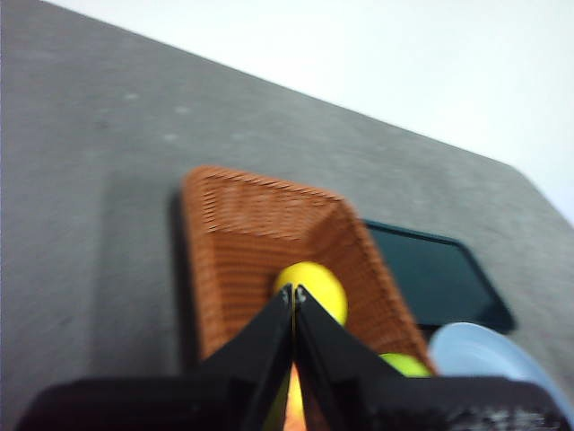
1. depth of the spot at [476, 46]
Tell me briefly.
The camera is 798 mm from the spot at [476, 46].
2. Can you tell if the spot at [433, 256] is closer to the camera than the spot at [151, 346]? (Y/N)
N
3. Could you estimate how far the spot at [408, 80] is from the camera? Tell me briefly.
821 mm from the camera.
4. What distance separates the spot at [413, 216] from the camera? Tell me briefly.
Depth: 641 mm.
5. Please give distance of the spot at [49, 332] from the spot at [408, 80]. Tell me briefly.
About 759 mm apart.
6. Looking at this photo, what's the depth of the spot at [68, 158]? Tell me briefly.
I'd estimate 397 mm.
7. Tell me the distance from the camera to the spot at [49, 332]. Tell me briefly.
It's 276 mm away.
